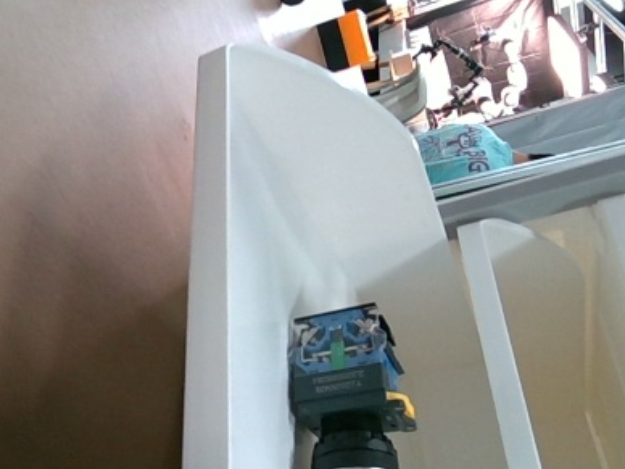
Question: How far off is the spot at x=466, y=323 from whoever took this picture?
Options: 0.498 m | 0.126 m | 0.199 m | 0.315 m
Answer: 0.315 m

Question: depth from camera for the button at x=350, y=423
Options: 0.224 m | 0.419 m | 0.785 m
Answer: 0.224 m

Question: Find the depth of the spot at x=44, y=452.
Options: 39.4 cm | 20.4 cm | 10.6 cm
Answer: 20.4 cm

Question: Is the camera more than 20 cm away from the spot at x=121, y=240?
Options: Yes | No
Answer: Yes

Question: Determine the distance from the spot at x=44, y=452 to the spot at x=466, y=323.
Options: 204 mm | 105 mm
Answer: 204 mm

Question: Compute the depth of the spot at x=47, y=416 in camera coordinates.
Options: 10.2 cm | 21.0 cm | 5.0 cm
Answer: 21.0 cm

